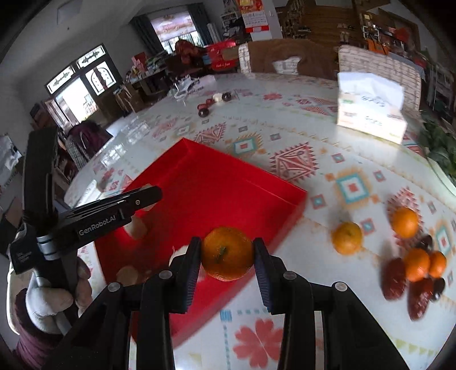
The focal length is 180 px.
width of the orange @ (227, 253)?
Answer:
Approx. 3.2 cm
